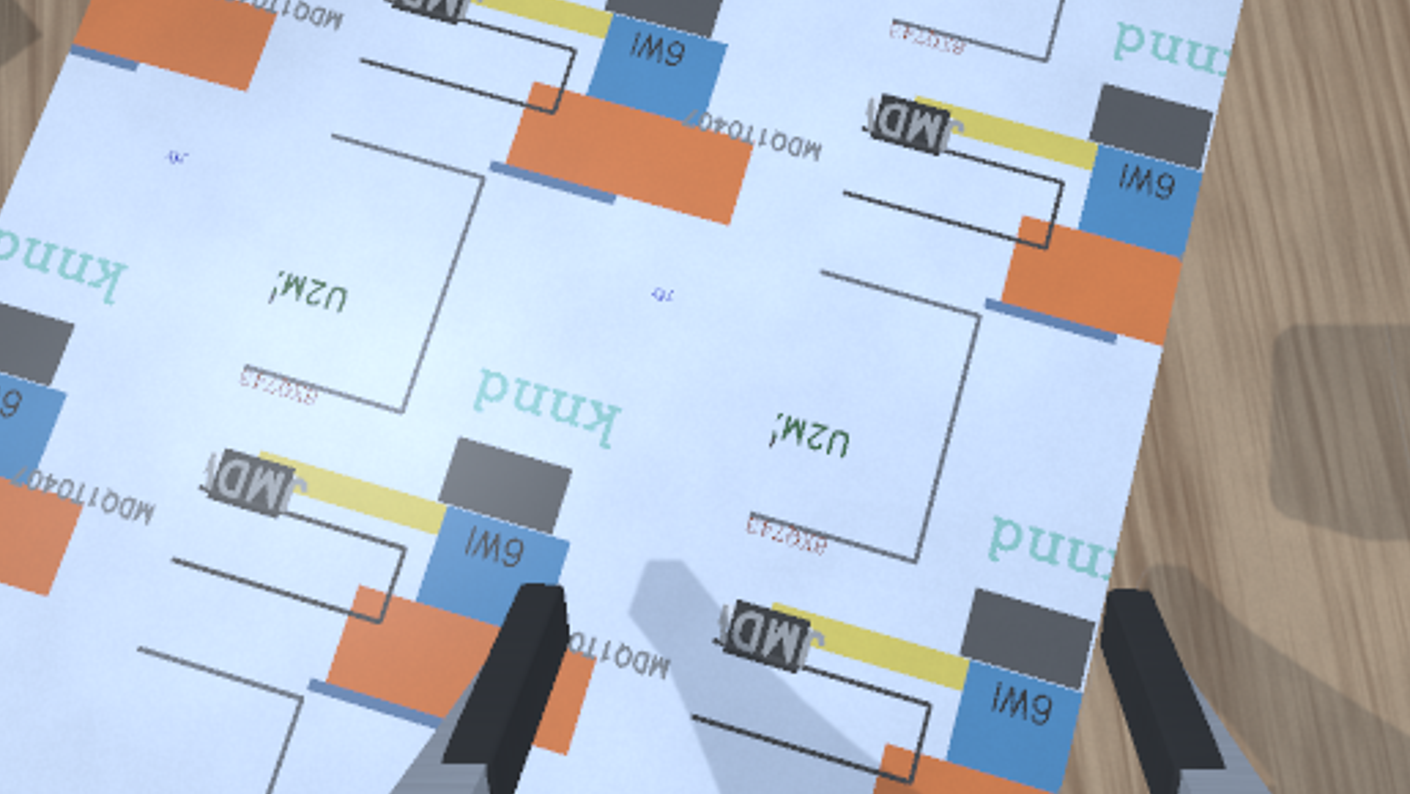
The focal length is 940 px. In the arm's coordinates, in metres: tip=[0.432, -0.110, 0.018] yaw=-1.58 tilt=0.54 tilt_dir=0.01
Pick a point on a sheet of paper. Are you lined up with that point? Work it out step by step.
Sheet of paper: at (598, 275)
Where the gripper would land: (837, 587)
Offset right in the picture ~ -0.043 m
Offset up in the picture ~ 0.054 m
Picture right, in the arm's axes = (cos(yaw), sin(yaw)) = (cos(-1.58), sin(-1.58)) = (-0.009, -1.000)
Picture up, in the arm's axes = (-sin(yaw), cos(yaw)) = (1.000, -0.009)
Move = offset right * picture right + offset up * picture up = -0.043 * (-0.009, -1.000) + 0.054 * (1.000, -0.009) = (0.054, 0.043) m
Target = tip + move = (0.432, -0.110) + (0.054, 0.043) = (0.486, -0.067) m
Distance to move = sqrt(0.054**2 + 0.043**2) = 0.069 m
Lined up (within 0.02 m)? 0.069 >= 0.02, so no
